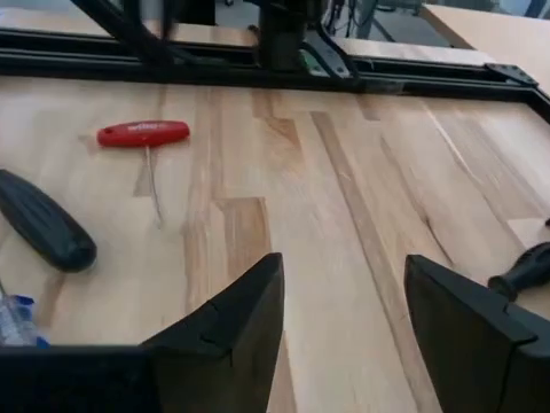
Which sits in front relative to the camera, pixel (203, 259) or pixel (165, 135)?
Pixel (203, 259).

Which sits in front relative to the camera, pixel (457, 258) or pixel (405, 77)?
Pixel (457, 258).

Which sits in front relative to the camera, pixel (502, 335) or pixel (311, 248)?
Pixel (502, 335).

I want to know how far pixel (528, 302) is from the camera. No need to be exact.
26 centimetres.

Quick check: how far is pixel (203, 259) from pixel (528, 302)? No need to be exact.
24 centimetres.

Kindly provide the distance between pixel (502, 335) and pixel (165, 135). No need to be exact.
33 centimetres.

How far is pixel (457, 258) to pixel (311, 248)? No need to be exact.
12 centimetres.

